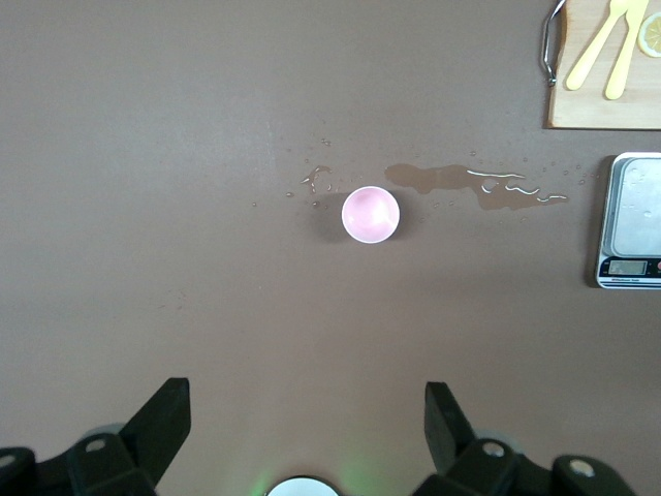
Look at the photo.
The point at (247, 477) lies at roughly 0.723m from the camera.
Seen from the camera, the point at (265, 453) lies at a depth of 0.712m.
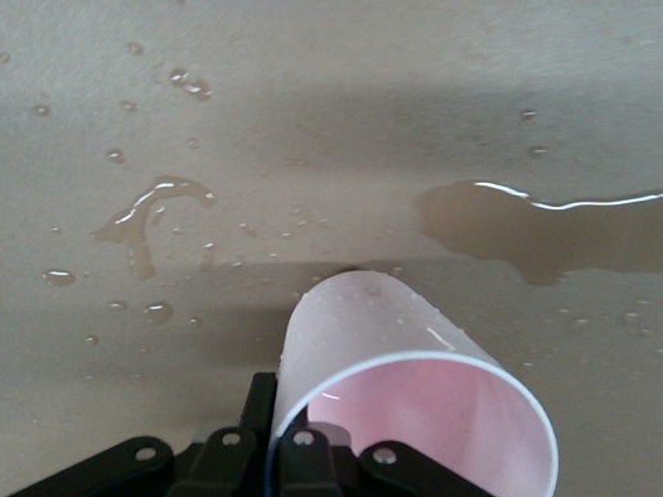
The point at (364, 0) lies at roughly 0.176m from the camera.
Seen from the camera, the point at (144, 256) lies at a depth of 0.199m.
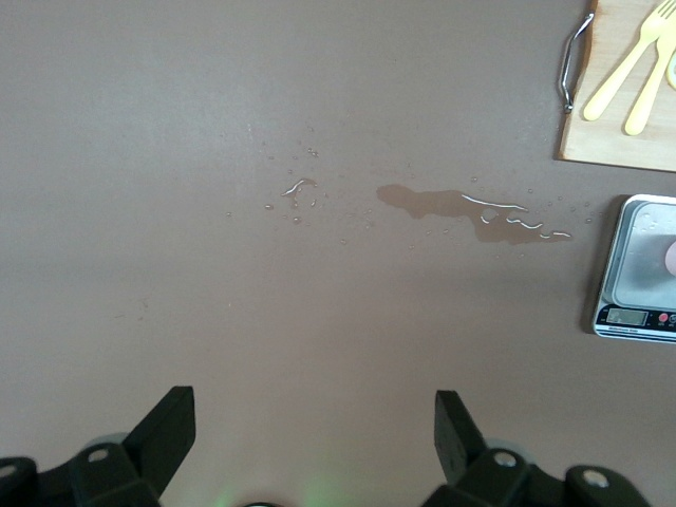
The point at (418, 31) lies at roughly 0.512m from the camera.
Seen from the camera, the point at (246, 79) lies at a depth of 0.531m.
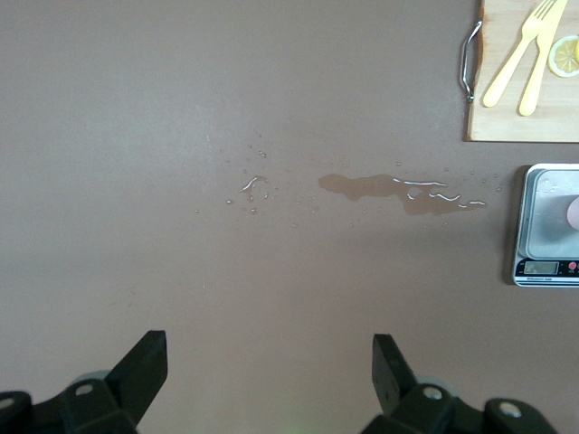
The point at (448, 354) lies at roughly 0.631m from the camera.
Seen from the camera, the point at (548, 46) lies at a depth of 0.512m.
